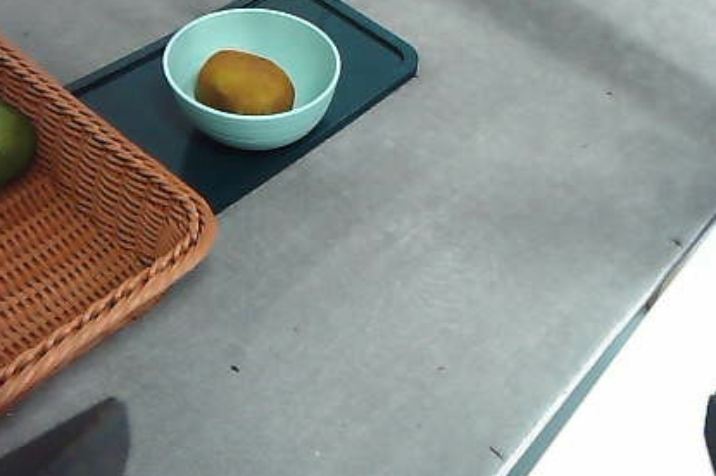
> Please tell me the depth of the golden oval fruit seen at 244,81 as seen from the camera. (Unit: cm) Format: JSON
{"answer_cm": 54.6}
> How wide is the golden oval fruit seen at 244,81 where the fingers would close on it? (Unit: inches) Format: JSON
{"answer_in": 2.6}
